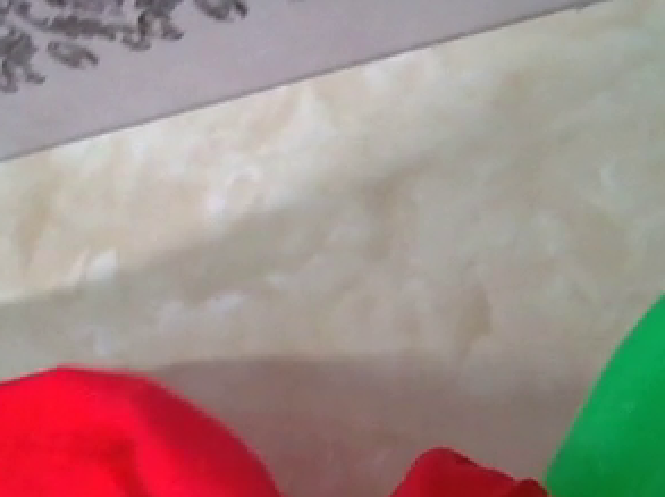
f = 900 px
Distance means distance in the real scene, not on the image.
Work out how far the spot at pixel (616,107) is from the spot at pixel (241,271). Use a full sentence. Going straight from the spot at pixel (616,107) to the spot at pixel (241,271) covers 0.122 m.
What's the range from the camera to the spot at pixel (196,339)? Use a full sentence. The range from the camera to the spot at pixel (196,339) is 0.280 m.
Tell me how far into the scene the spot at pixel (221,30) sits, measured from the camera. Use a full sentence. The range from the camera to the spot at pixel (221,30) is 0.264 m.
